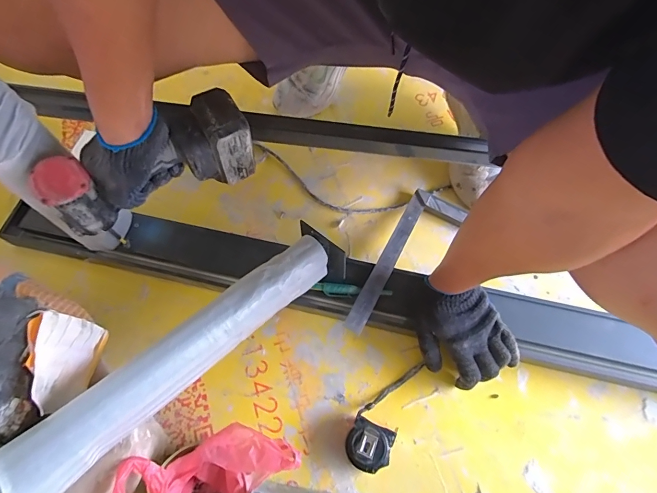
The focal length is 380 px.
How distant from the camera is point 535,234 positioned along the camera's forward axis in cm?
29.4

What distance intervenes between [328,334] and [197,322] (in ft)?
0.737

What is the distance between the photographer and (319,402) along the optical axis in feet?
1.792

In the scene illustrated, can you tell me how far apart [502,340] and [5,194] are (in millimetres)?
892

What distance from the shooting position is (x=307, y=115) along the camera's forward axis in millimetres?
760

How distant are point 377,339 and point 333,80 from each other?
0.500 meters

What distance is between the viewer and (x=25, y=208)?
0.640m

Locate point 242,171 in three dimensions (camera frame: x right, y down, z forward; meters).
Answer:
(-0.122, -0.107, 0.538)

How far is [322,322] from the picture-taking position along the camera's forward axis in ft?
1.949

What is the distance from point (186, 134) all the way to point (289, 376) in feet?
1.203

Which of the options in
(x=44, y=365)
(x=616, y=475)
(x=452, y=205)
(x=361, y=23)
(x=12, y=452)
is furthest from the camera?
(x=452, y=205)

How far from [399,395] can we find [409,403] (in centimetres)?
1.7

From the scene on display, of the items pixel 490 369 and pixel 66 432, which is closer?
pixel 66 432

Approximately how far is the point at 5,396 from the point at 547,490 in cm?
63.6

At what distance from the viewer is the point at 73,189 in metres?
0.418

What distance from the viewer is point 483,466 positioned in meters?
0.504

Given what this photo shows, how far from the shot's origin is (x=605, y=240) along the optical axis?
262 millimetres

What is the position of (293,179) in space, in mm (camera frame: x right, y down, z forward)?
(-65, -125, 703)

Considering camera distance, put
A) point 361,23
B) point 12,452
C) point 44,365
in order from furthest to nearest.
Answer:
1. point 361,23
2. point 44,365
3. point 12,452

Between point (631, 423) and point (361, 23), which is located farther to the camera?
point (631, 423)

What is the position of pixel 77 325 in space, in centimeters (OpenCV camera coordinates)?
(-27.7, 8.8, 41.6)

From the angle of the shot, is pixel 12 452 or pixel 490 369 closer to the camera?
pixel 12 452

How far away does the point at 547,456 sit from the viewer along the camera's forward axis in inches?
19.98
